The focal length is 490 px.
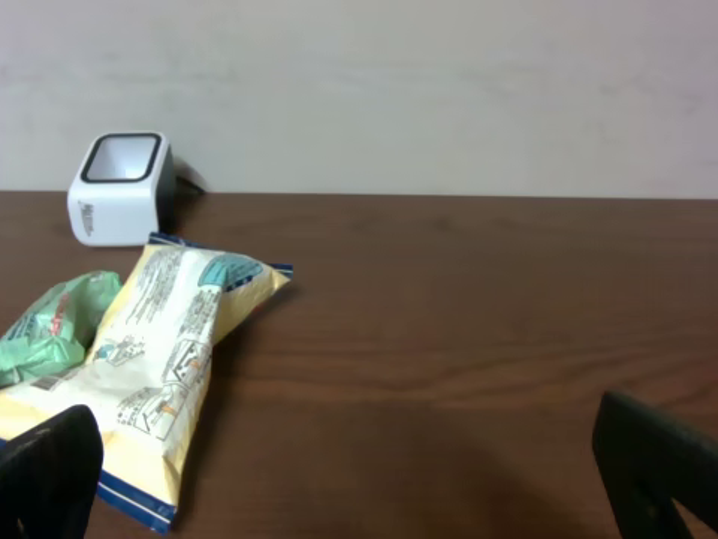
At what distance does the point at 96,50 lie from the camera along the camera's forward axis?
0.52 m

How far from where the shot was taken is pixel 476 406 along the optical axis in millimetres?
315

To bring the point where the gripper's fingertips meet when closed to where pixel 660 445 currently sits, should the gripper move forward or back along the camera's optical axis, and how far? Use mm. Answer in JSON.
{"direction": "back", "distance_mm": 18}

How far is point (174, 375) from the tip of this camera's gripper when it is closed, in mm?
198

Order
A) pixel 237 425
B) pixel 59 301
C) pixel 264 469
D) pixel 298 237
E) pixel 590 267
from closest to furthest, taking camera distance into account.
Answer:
1. pixel 264 469
2. pixel 237 425
3. pixel 59 301
4. pixel 590 267
5. pixel 298 237

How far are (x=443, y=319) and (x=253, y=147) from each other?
32.7 centimetres

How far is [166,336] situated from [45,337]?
0.09 m

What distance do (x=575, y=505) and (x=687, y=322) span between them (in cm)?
21.4

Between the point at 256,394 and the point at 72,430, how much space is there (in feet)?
0.81

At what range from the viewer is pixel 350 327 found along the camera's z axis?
38.2cm

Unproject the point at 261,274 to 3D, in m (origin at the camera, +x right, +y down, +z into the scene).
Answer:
(-0.074, 0.004, 0.364)

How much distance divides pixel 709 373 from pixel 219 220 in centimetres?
46.2

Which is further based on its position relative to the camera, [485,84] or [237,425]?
[485,84]

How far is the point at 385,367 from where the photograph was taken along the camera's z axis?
1.131ft

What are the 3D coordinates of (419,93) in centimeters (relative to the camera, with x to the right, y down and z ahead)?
(6.7, -19.6, 54.3)

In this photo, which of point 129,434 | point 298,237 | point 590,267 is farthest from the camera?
point 298,237

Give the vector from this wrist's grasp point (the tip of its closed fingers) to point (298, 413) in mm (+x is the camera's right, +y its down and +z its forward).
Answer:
(-34, 57, 213)

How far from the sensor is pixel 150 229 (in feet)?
1.56

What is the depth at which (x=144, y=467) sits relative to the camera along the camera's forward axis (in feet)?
0.78

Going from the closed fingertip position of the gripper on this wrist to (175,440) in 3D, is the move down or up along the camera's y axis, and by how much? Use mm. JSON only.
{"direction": "down", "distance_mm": 53}

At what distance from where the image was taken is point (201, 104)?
552 millimetres

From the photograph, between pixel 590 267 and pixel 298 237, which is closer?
pixel 590 267

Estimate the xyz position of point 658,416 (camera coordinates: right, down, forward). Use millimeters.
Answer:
(49, 24, 81)

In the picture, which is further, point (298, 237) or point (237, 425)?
point (298, 237)

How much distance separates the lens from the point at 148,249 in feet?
1.27

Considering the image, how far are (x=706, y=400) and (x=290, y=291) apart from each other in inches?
12.20

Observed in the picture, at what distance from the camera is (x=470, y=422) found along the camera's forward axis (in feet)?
1.00
